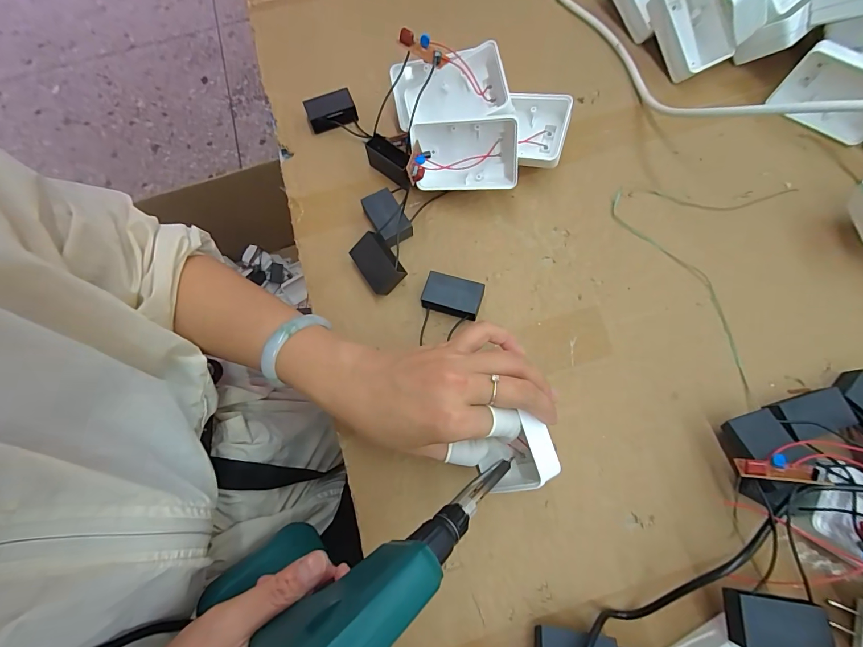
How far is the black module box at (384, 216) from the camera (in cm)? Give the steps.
Edge pixels: (372, 193), (402, 241)
Actual span ≈ 5.2 cm
Span in the image = √((402 − 372)² + (241 − 193)²) = 57 px
Focal length ≈ 380 px
Depth = focal length × actual span ÷ span in the image = 380 × 5.2 ÷ 57 = 34.7 cm
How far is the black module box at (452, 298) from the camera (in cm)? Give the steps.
Edge pixels: (423, 289), (480, 304)
Actual span ≈ 5.1 cm
Span in the image = √((480 − 423)² + (304 − 289)²) = 59 px
Depth = focal length × actual span ÷ span in the image = 380 × 5.1 ÷ 59 = 32.8 cm
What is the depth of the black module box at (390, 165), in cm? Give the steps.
Edge pixels: (365, 147), (409, 179)
Actual span ≈ 5.2 cm
Span in the image = √((409 − 365)² + (179 − 147)²) = 54 px
Depth = focal length × actual span ÷ span in the image = 380 × 5.2 ÷ 54 = 36.6 cm
